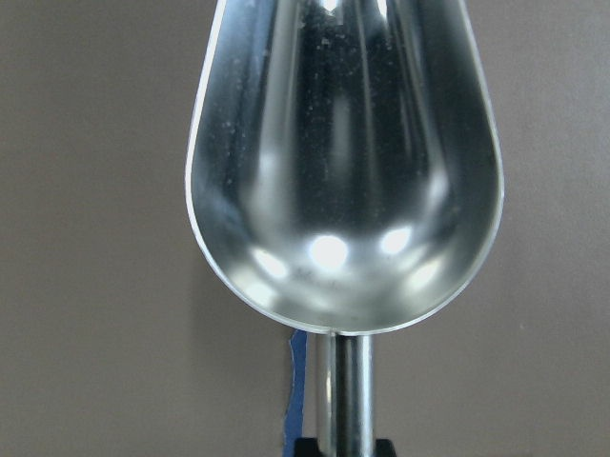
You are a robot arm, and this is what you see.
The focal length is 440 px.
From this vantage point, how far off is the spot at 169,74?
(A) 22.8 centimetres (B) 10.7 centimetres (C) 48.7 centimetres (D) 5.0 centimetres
(A) 22.8 centimetres
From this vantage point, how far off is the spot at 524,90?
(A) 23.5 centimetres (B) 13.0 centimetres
(A) 23.5 centimetres
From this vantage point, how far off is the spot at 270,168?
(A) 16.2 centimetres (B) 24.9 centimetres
(A) 16.2 centimetres
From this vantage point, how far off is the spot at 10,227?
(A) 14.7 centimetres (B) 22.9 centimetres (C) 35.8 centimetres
(B) 22.9 centimetres
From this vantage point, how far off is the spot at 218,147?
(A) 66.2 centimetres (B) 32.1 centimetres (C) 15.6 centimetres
(C) 15.6 centimetres
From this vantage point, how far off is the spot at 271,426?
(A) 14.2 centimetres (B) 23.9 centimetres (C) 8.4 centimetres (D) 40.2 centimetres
(B) 23.9 centimetres
